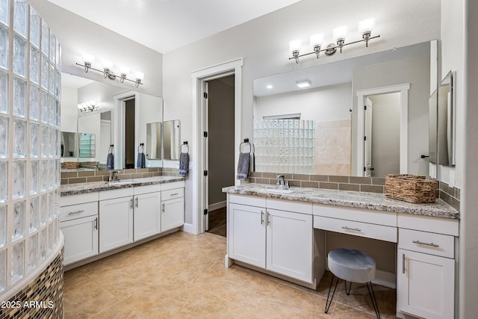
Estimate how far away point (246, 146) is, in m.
2.96
